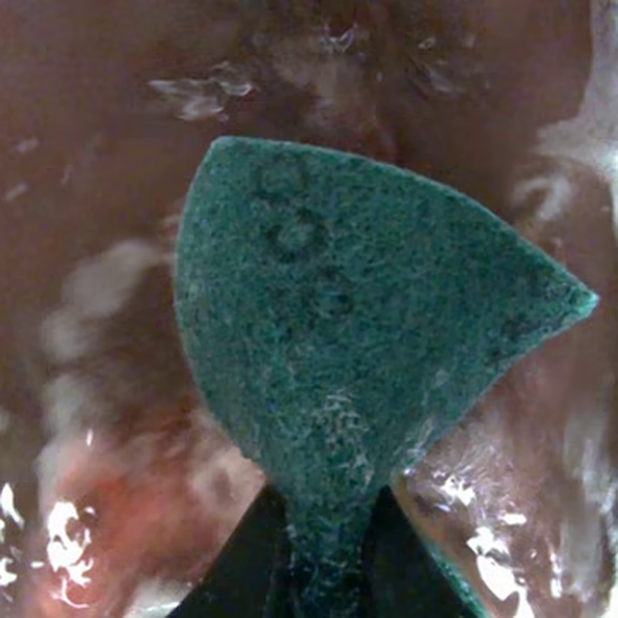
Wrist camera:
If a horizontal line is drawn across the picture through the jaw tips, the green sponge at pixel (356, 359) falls above it.
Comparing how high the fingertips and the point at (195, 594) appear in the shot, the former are higher.
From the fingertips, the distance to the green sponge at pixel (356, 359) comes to 31 mm.
